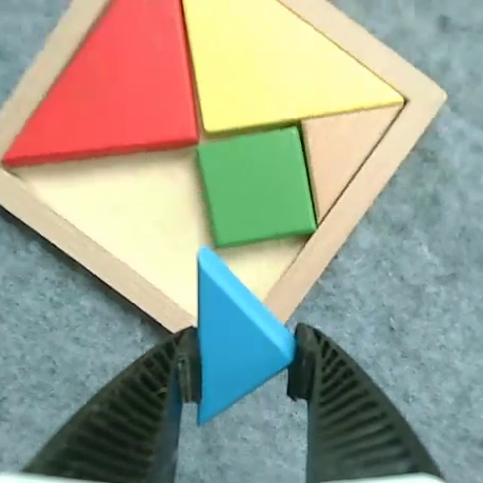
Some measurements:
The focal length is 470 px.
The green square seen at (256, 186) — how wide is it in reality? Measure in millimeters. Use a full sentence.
To fit around the green square seen at (256, 186), the fingers should spread 36 millimeters.

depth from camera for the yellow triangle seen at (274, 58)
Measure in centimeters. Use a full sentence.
The yellow triangle seen at (274, 58) has a depth from the camera of 15.8 centimeters.

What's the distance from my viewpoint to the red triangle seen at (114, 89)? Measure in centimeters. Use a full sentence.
In camera coordinates, the red triangle seen at (114, 89) has a depth of 16.0 centimeters.

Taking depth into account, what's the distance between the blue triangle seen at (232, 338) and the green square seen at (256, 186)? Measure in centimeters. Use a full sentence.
The segment joining the blue triangle seen at (232, 338) and the green square seen at (256, 186) has a length of 6.4 centimeters.

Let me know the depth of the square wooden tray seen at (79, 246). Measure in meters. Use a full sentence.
Looking through the camera, the square wooden tray seen at (79, 246) is about 0.163 meters away.

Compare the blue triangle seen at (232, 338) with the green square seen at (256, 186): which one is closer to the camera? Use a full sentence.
Of the blue triangle seen at (232, 338) and the green square seen at (256, 186), the shallower in depth is the blue triangle.

